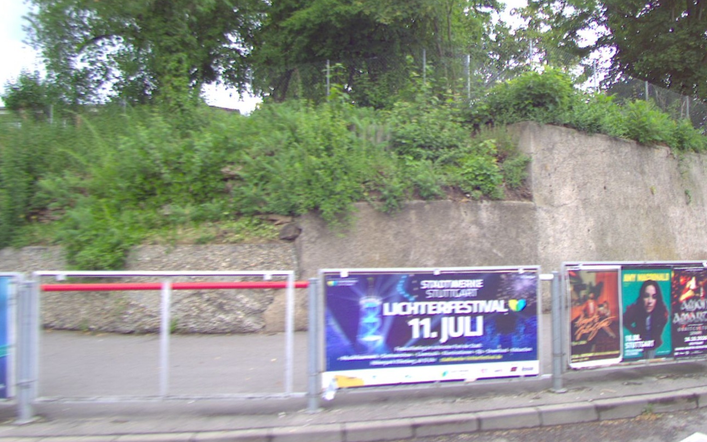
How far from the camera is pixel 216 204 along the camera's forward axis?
28.0 feet

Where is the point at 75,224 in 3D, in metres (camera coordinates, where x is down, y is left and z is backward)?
(0.05, 4.30, -8.90)

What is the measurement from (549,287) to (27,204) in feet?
27.3

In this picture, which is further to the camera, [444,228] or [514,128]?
[514,128]

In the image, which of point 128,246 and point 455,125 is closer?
point 128,246

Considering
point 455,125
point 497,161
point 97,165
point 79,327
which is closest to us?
point 79,327

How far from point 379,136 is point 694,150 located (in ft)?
31.0

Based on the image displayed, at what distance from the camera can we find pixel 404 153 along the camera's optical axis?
29.9 ft

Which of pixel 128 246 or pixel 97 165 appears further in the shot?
pixel 97 165

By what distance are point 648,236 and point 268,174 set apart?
844cm

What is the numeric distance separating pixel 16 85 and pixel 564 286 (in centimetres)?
1879

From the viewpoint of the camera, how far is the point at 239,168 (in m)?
8.75

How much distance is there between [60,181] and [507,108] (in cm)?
780

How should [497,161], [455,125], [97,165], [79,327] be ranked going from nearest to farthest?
[79,327] < [497,161] < [455,125] < [97,165]

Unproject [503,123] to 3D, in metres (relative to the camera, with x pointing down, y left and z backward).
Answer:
(-1.82, -2.93, -10.44)

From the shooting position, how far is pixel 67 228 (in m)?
9.15

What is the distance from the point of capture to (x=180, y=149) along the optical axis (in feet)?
30.1

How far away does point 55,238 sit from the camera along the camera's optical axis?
29.3 ft

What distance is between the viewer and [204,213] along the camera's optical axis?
27.3ft

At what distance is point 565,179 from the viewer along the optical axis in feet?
32.9

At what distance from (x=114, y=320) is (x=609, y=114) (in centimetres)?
990

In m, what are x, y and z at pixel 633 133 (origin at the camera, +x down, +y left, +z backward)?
(-1.93, -6.44, -12.07)

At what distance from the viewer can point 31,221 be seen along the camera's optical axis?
30.4ft
